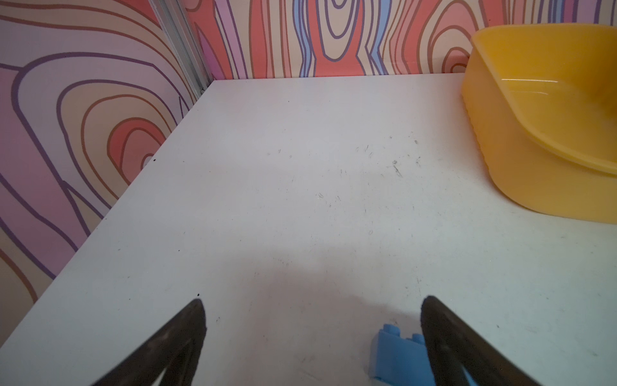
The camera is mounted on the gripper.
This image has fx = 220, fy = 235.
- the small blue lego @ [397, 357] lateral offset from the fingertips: Right by 4.6 centimetres
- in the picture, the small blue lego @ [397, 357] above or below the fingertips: Below
